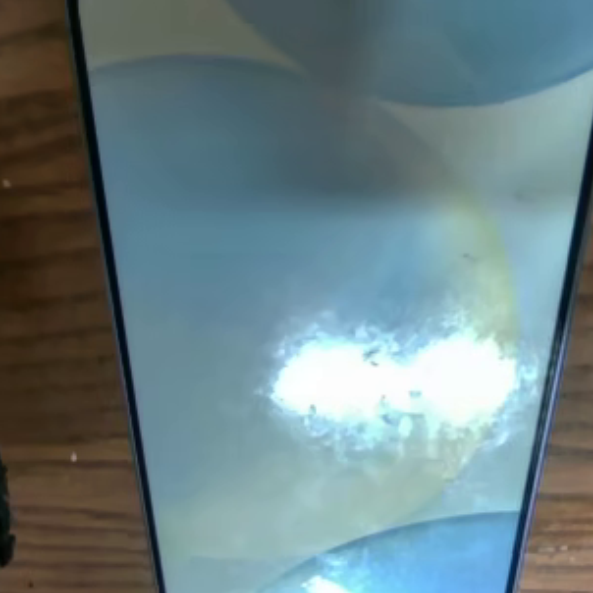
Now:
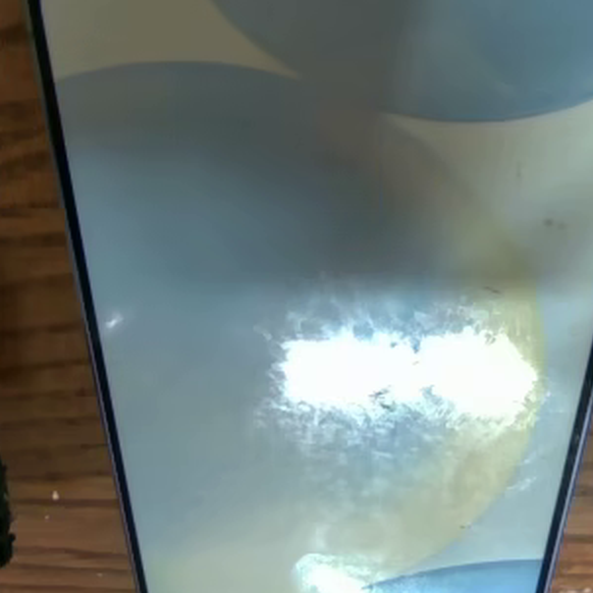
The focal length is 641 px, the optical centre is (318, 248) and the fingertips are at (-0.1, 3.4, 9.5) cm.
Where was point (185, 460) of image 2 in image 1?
[196, 420]
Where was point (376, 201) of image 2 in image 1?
[366, 178]
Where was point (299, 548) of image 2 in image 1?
[297, 505]
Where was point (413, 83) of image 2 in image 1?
[396, 74]
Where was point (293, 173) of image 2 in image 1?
[294, 154]
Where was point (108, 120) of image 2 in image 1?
[138, 108]
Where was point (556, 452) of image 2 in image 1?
[530, 409]
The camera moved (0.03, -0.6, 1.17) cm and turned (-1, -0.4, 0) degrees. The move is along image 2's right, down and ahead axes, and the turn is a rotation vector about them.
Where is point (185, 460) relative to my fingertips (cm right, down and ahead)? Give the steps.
Same point in image 1: (196, 420)
Lens distortion: small
With the camera's turn undone = (196, 420) rotated by (1, 0.4, 0) degrees = (201, 408)
Shift in y = 408 - 460 = -52 px
Pixels from centre = 408 - 248 = 160 px
Depth = (focal length * move down - pixels from centre * move ahead) / shift = (641 * (-0.6) - 160 * 1.17) / (-52) = (-384.6 - 187.2) / (-52) = -571.8 / (-52) = 11.0 cm
Right of the camera = (x - centre x) * depth / focal length = (185 - 318) * 11.0 / 641 = -2.3 cm
Down from the camera = (y - centre y) * depth / focal length = (460 - 248) * 11.0 / 641 = 3.6 cm
Offset = (right, down, depth) - fingertips = (-2.3, 3.6, 11.0) - (-0.1, 3.4, 9.5) = (-2.2, 0.2, 1.5) cm
Would the fingertips close on that exact spot? maybe
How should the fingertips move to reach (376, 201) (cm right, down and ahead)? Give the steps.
Same point in image 1: (366, 178)
Lens distortion: small
With the camera's turn undone = (366, 178) rotated by (1, 0.4, 0) degrees = (371, 167)
Shift in y = 167 - 201 = -34 px
Pixels from centre = 167 - 248 = -81 px
Depth = (focal length * move down - pixels from centre * move ahead) / shift = (641 * (-0.6) - (-81) * 1.17) / (-34) = (-384.6 - (-94.77)) / (-34) = -289.83 / (-34) = 8.5 cm
Right of the camera = (x - centre x) * depth / focal length = (376 - 318) * 8.5 / 641 = 0.8 cm
Down from the camera = (y - centre y) * depth / focal length = (201 - 248) * 8.5 / 641 = -0.6 cm
Offset = (right, down, depth) - fingertips = (0.8, -0.6, 8.5) - (-0.1, 3.4, 9.5) = (0.9, -4.0, -1.0) cm
Would the fingertips close on that exact spot? no
